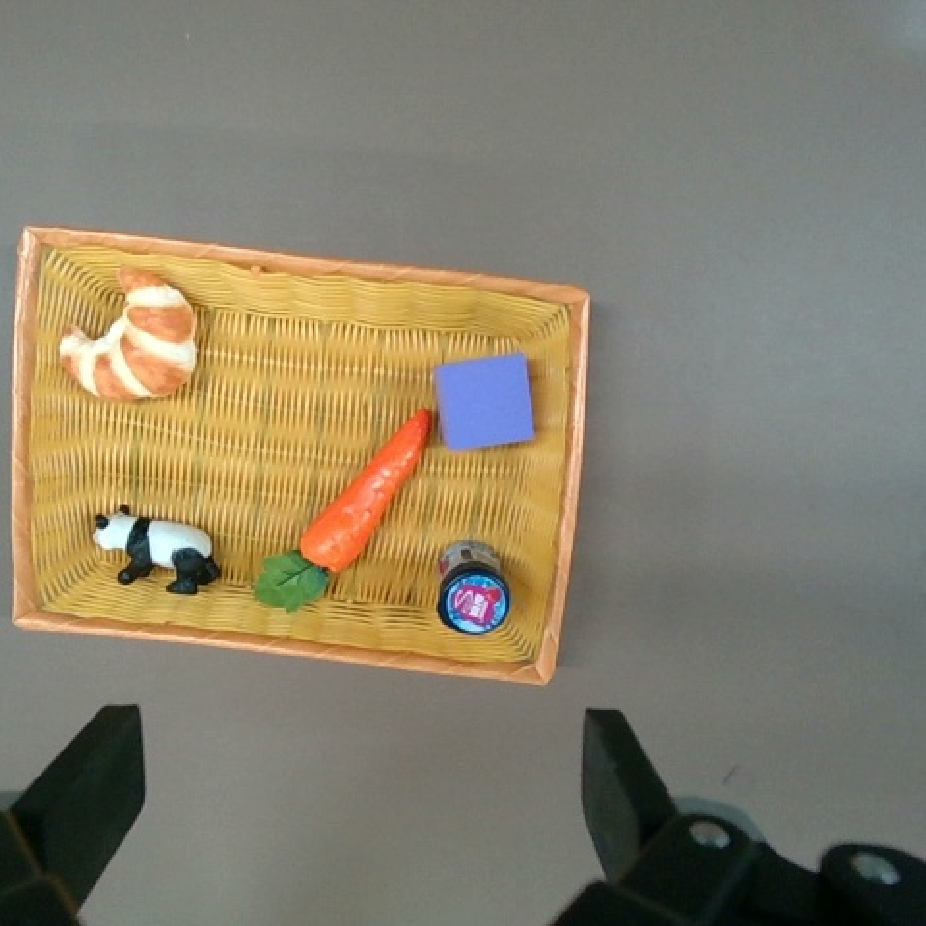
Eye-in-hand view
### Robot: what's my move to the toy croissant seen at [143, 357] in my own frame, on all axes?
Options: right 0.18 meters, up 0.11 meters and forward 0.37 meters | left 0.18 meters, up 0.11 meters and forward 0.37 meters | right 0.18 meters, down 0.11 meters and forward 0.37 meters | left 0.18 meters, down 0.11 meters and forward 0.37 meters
left 0.18 meters, up 0.11 meters and forward 0.37 meters

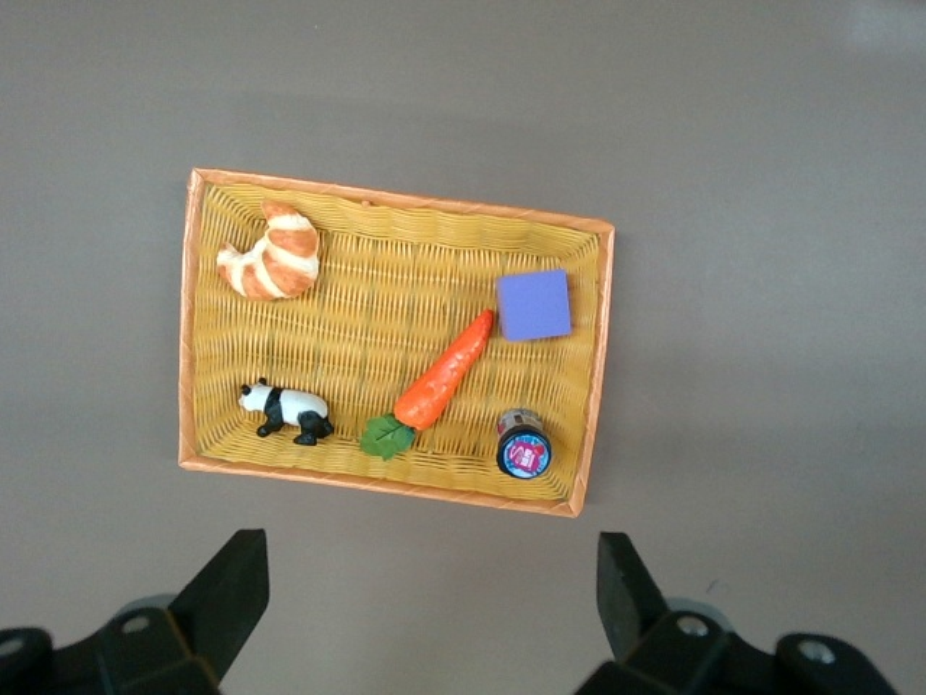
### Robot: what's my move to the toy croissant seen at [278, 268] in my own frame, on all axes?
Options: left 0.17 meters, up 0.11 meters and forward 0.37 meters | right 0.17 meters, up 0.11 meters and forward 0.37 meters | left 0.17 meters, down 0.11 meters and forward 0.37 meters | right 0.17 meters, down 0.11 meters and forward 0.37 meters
left 0.17 meters, up 0.11 meters and forward 0.37 meters

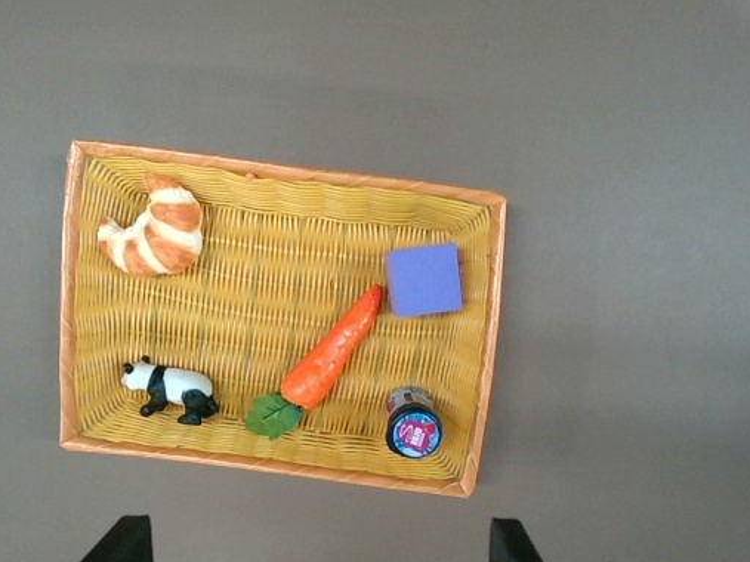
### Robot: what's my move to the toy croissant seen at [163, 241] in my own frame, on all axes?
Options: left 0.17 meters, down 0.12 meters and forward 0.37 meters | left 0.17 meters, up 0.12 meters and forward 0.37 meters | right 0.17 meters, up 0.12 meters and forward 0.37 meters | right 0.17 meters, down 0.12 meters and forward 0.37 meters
left 0.17 meters, up 0.12 meters and forward 0.37 meters

